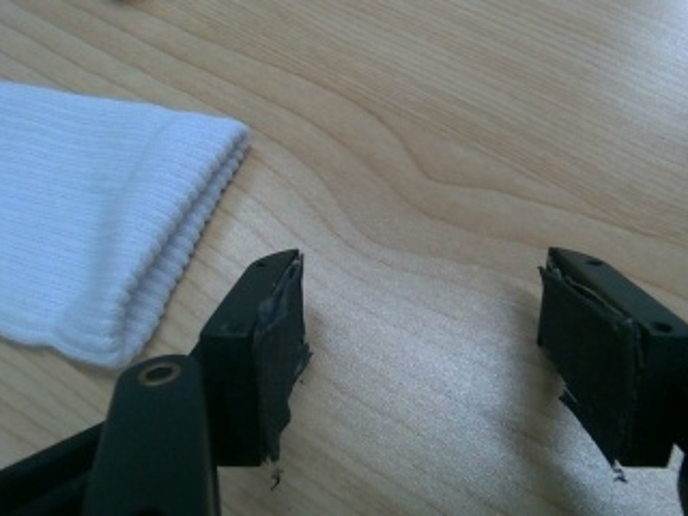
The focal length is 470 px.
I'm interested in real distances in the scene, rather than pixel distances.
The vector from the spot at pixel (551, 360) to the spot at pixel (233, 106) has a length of 0.11 m.
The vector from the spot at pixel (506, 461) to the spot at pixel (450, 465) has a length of 0.01 m.
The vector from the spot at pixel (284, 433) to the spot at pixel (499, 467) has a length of 0.05 m.
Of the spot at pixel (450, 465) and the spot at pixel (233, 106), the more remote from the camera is the spot at pixel (233, 106).
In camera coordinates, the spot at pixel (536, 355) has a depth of 0.10 m.
